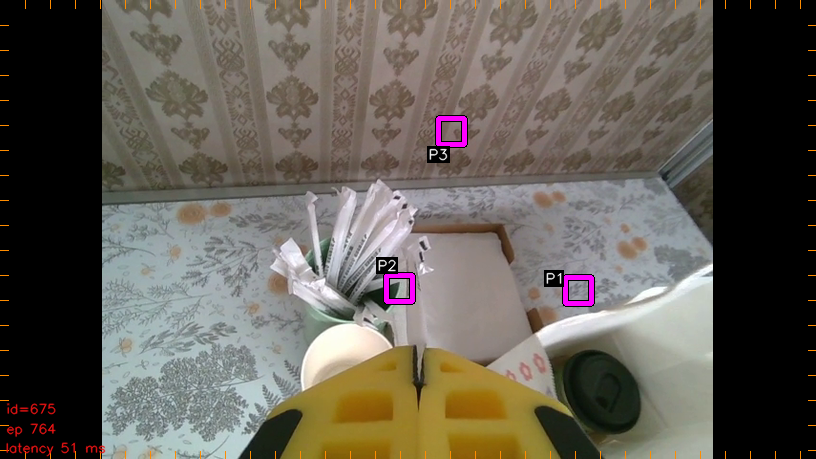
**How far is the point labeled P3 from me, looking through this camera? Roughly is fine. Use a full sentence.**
The point labeled P3 sits 63 cm from the camera.

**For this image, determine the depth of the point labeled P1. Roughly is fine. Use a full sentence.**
The camera's distance to the point labeled P1 comes out to 63 cm.

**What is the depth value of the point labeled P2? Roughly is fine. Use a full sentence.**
From the viewpoint of this photo, the point labeled P2 is 39 cm away.

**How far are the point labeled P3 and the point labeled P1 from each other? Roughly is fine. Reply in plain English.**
Straight-line distance, the point labeled P3 to the point labeled P1: 34 cm.

